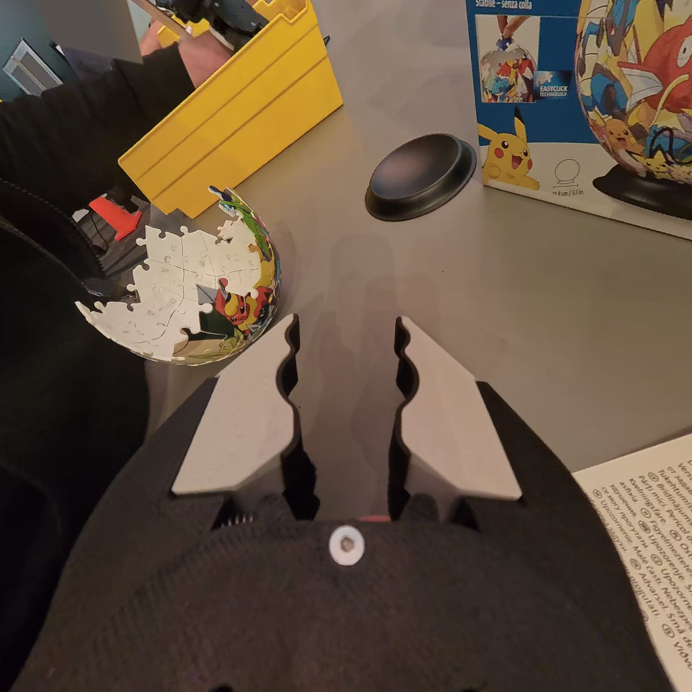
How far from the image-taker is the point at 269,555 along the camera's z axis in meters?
0.05

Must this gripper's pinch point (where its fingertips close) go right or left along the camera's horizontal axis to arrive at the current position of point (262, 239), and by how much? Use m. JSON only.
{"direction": "left", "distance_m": 0.055}

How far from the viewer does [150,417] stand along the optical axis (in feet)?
0.87

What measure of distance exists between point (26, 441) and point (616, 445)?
12.20 inches

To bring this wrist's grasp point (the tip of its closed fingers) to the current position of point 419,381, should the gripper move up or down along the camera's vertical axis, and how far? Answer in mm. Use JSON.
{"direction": "down", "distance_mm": 26}

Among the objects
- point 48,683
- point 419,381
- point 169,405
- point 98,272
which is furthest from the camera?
point 98,272

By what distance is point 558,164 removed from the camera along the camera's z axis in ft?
0.51

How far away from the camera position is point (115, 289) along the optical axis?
0.22 meters

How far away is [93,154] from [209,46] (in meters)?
0.20

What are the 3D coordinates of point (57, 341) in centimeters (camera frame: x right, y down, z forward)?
(-22.0, -0.4, 22.2)

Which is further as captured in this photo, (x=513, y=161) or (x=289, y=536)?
(x=513, y=161)

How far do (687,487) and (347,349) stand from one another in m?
0.16

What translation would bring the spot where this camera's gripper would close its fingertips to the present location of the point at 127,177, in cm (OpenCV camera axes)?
(-31.5, -22.8, 26.5)

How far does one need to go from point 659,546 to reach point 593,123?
171mm

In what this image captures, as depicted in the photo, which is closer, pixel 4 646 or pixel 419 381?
pixel 419 381

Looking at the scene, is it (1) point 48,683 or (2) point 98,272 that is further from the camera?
(2) point 98,272

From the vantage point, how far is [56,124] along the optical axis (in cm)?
35.6

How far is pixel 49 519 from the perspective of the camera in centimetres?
18.3

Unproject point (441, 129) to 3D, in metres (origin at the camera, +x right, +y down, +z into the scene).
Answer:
(0.086, -0.195, 0.261)

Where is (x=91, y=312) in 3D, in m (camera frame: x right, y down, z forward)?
(-0.163, -0.022, 0.186)

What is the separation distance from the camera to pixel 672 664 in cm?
8.7

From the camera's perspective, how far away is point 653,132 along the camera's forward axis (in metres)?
0.12

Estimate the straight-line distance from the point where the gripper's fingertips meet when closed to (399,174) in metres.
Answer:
0.16

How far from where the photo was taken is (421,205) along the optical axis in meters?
0.22

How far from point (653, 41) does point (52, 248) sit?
0.42 meters

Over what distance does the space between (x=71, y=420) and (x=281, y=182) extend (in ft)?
1.05

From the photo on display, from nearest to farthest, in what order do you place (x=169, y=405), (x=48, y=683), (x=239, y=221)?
(x=48, y=683), (x=239, y=221), (x=169, y=405)
